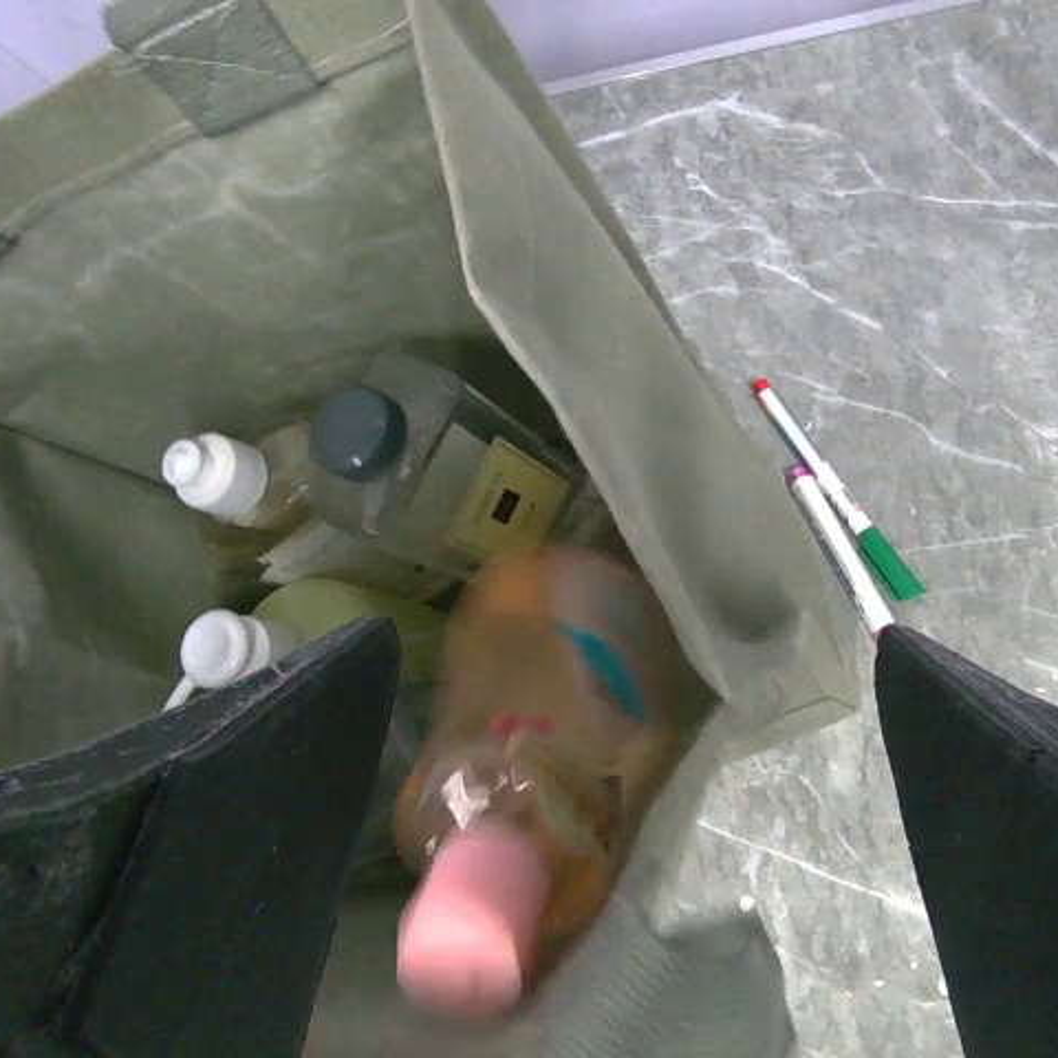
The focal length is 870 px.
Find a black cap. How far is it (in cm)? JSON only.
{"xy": [358, 428], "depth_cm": 31.8}
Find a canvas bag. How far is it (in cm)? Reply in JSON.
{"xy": [278, 192], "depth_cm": 27.7}
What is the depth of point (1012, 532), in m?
0.418
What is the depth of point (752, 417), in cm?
46.7
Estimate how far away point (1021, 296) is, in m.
0.441
